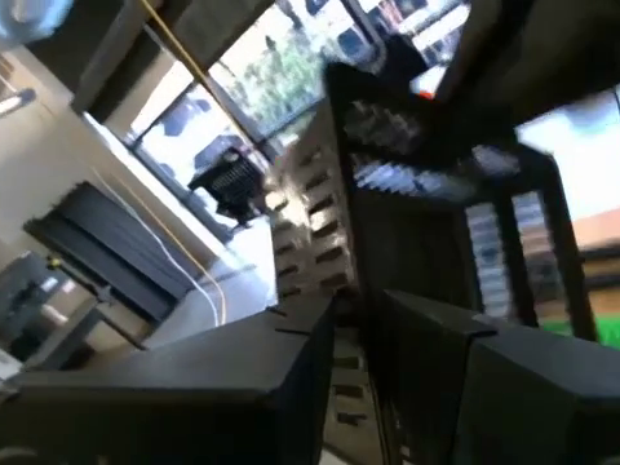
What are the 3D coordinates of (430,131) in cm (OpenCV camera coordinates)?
(4.5, -3.7, 15.3)

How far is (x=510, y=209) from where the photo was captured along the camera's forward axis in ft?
0.611

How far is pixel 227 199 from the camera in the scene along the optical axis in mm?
2886

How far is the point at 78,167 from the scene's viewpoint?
4.498m

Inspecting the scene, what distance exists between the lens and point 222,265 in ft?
15.990

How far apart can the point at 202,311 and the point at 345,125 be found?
13.928ft

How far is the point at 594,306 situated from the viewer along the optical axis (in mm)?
568

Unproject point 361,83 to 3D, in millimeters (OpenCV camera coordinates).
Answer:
(16, -45, 127)

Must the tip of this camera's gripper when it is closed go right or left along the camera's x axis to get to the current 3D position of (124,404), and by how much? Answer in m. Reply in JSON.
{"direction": "left", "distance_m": 0.028}

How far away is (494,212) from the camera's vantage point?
185mm

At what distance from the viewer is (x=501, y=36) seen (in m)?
0.135

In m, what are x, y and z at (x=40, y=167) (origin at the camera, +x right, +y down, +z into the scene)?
(-2.770, -0.672, 4.332)

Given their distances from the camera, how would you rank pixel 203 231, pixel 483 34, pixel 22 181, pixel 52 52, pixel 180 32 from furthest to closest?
pixel 203 231 > pixel 22 181 > pixel 52 52 > pixel 180 32 > pixel 483 34

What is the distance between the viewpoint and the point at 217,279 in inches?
180.29

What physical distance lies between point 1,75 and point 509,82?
5047mm

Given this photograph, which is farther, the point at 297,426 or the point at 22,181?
the point at 22,181

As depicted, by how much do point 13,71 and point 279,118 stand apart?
2.733 meters

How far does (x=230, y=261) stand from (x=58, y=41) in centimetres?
262.3

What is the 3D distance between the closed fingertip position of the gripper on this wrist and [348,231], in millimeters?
21

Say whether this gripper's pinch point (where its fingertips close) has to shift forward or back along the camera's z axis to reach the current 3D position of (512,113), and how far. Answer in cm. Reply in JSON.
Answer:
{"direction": "forward", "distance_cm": 3.1}

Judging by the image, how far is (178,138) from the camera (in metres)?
4.082

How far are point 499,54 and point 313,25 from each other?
10.702 ft

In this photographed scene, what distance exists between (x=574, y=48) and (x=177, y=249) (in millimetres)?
5193

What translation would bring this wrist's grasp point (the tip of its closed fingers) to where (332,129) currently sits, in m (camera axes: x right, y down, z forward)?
(-0.006, -0.050, 0.012)

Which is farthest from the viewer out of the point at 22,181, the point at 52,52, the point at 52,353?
the point at 22,181

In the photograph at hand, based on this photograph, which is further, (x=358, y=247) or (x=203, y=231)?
(x=203, y=231)

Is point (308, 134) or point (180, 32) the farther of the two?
point (180, 32)
